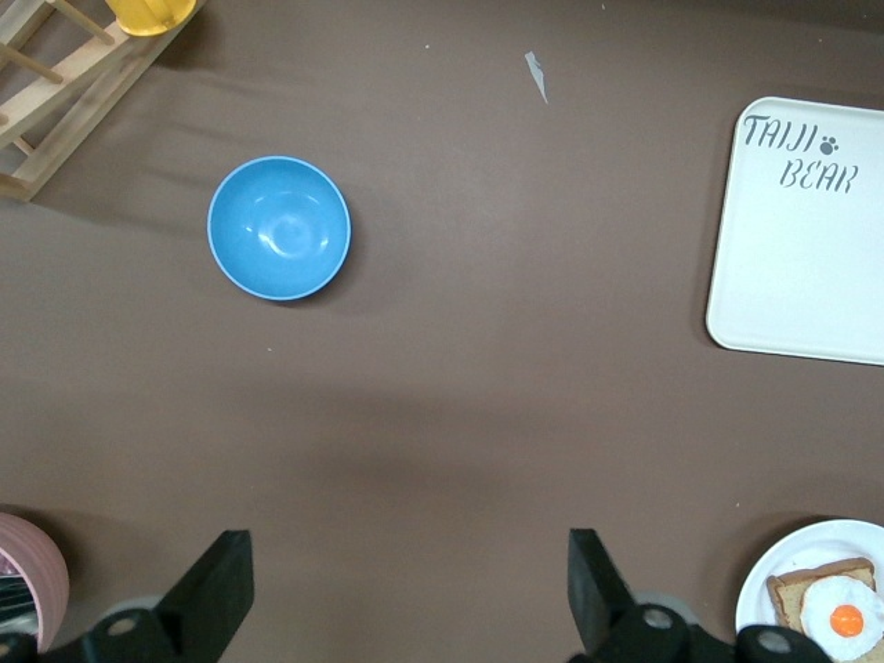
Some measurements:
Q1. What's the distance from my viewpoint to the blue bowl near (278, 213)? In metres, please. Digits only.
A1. 0.537

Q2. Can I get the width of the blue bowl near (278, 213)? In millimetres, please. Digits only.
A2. 133

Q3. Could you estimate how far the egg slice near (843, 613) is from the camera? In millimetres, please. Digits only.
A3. 584

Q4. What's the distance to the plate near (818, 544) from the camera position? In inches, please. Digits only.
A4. 23.1

